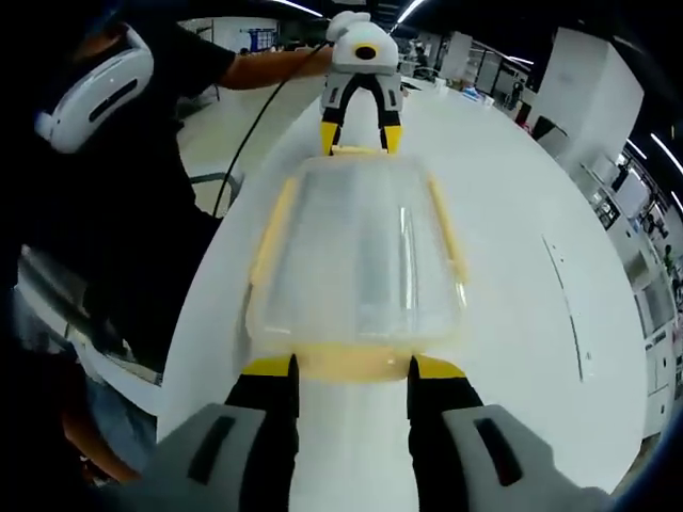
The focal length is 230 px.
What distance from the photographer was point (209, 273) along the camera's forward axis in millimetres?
237

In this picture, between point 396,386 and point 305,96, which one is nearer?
point 396,386

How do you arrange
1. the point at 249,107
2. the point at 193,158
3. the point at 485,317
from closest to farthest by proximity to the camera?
the point at 485,317, the point at 193,158, the point at 249,107

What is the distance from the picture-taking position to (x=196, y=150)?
1.838 m

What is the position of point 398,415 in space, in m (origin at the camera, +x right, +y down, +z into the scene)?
(0.043, 0.144, 0.171)

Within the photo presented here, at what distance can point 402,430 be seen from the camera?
16.2 centimetres

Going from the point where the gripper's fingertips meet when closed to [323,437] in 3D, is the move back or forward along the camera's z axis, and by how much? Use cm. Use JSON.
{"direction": "forward", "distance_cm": 2.7}

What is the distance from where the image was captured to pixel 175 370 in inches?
6.47

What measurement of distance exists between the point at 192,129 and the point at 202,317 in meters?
3.504

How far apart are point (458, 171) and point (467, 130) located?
382mm

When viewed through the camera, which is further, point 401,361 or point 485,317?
point 485,317

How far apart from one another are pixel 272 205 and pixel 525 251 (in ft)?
1.390

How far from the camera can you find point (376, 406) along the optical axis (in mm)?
175

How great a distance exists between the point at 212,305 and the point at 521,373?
0.374 m

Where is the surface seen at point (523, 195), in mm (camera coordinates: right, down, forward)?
(420, -160, 422)

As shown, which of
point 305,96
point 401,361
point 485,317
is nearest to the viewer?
point 401,361

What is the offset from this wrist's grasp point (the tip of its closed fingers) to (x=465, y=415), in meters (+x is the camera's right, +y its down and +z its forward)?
(0.025, -0.006, -0.075)

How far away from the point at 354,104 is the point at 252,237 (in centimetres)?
63.0

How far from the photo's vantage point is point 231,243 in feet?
0.867

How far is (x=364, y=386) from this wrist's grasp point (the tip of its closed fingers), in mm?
85

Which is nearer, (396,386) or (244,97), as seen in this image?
(396,386)

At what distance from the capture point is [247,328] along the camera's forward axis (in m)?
0.204

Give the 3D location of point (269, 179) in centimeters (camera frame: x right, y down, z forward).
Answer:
(-13.9, -13.6, 34.4)

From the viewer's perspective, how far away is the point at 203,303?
21.4 centimetres

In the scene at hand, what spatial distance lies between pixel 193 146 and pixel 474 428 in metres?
2.981

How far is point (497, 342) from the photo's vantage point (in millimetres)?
217

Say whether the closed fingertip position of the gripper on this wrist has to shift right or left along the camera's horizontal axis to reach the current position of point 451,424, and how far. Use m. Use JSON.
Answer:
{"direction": "right", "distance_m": 0.019}
